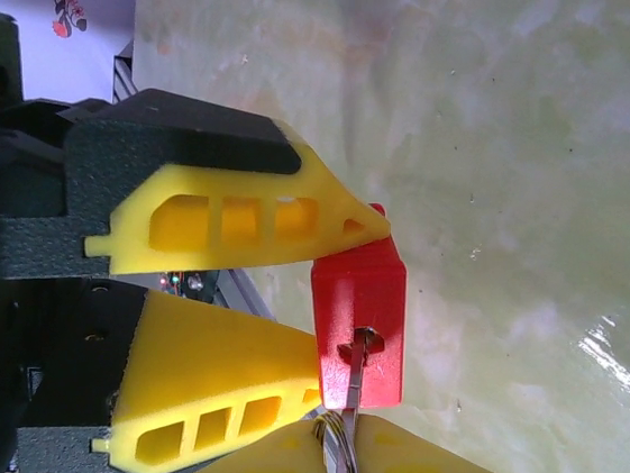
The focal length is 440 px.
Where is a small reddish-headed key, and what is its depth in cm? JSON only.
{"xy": [358, 283], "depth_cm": 9.3}
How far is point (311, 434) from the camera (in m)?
0.082
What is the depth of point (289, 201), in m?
0.093
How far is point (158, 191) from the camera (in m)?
0.072
